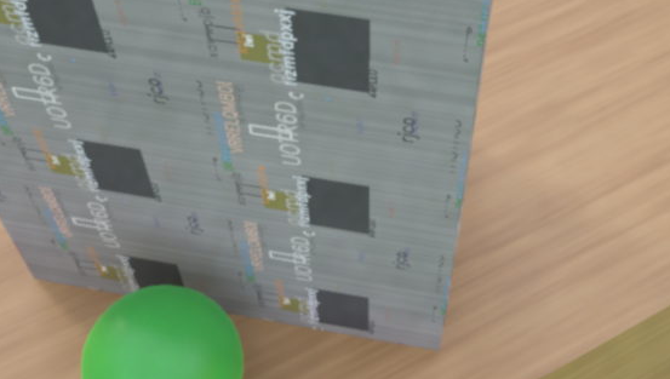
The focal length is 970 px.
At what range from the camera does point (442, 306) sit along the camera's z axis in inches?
13.85

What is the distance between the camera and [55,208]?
352 millimetres

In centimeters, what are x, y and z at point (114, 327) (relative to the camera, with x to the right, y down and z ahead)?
(-7.4, 4.7, 33.4)

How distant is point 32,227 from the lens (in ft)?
1.21

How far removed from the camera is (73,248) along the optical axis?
375 mm

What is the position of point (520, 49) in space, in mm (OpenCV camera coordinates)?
(91, -69, 470)

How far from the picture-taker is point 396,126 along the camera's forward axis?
269 mm

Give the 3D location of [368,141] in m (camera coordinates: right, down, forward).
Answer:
(0.010, -0.014, 0.278)

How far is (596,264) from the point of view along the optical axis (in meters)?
0.40

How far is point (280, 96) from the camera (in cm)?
26.9

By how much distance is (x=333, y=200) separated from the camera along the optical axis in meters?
0.31

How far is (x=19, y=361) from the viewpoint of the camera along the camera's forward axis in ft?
1.27
